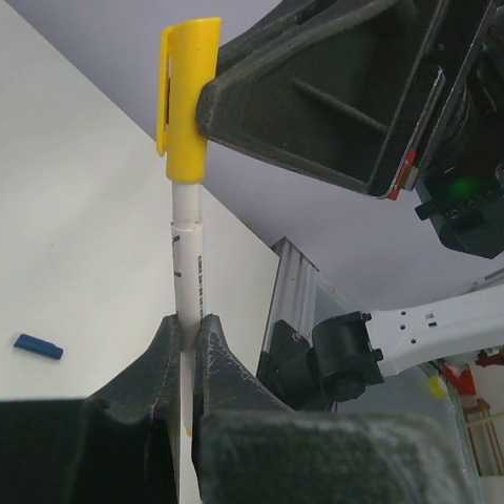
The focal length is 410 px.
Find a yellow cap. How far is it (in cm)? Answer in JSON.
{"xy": [188, 51], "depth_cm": 10.2}
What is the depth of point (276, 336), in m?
0.60
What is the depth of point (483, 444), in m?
2.25
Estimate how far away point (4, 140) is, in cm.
45.6
